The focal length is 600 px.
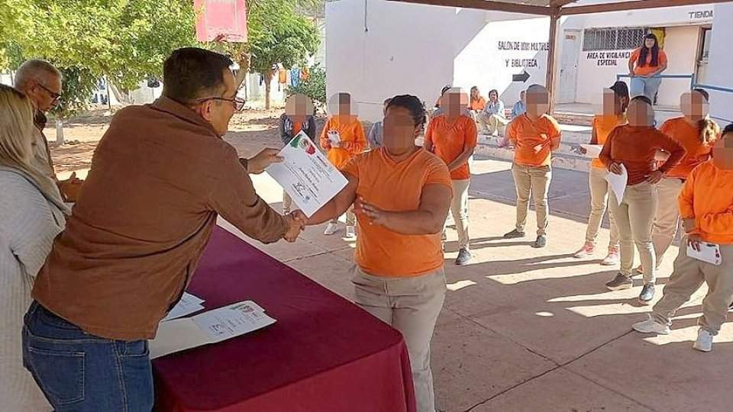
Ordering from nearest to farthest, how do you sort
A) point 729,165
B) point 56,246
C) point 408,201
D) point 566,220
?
point 56,246, point 408,201, point 729,165, point 566,220

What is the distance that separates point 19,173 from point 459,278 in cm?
403

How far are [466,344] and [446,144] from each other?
213cm

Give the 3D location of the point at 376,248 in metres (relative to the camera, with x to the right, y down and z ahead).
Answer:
(0.04, 0.19, 2.65)

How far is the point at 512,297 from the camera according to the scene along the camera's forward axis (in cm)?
485

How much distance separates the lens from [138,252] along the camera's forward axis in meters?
1.57

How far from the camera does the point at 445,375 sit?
3.59 metres

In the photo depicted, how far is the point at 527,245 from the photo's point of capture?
6.30 metres

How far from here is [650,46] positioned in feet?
36.6

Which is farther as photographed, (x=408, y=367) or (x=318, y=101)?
(x=318, y=101)

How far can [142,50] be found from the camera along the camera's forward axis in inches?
403

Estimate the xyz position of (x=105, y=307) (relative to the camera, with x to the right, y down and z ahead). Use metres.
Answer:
(-0.68, 0.27, 1.57)

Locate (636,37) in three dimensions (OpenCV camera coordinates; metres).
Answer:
(7.50, -4.68, 16.64)

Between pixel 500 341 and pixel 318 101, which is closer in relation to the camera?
pixel 500 341

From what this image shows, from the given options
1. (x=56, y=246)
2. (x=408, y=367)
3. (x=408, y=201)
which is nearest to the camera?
(x=56, y=246)

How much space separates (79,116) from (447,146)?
19321 mm

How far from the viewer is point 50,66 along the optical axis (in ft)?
12.6

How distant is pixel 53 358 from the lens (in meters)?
1.62

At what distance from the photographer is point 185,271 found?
5.51 feet

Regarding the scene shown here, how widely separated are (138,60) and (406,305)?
9079 mm

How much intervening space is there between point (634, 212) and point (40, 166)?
400 cm

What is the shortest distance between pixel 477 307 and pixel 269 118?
1774 cm

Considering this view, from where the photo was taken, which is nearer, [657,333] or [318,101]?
[657,333]
